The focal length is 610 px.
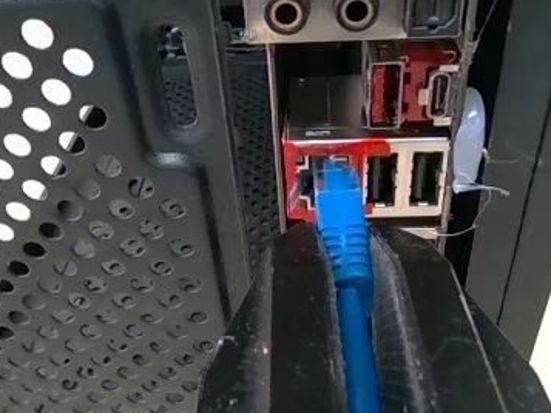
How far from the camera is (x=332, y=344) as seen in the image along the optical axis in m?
0.066

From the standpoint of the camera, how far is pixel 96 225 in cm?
12.6

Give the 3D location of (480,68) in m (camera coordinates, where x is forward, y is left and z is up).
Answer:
(0.107, -0.036, 0.024)

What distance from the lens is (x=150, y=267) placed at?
13.3 cm

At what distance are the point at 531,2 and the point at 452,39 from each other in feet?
0.044

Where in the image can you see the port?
(310, 181)

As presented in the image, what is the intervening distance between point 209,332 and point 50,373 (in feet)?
0.149

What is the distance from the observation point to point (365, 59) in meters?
0.108

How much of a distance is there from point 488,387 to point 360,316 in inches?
0.90

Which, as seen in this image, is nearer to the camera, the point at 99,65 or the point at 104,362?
the point at 99,65

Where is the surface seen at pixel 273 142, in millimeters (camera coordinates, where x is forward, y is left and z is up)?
(115, 0, 12)

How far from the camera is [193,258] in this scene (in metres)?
0.131

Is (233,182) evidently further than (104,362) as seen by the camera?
No

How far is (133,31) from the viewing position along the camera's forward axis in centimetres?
10.0

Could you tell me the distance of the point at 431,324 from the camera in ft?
0.216

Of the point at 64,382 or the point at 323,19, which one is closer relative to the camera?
the point at 323,19

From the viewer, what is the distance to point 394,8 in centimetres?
9.9

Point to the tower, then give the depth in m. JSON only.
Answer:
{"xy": [10, 204], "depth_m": 0.122}

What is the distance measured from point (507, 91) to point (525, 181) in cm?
2.0
